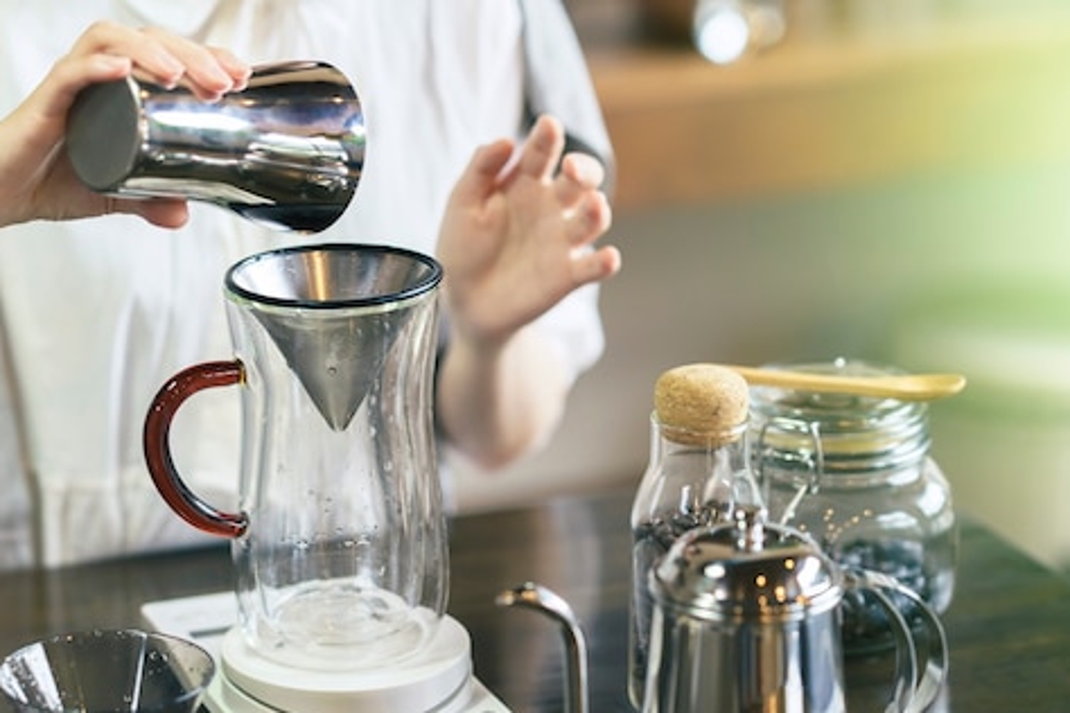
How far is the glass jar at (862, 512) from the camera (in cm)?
126.3
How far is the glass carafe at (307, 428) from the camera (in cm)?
116.0
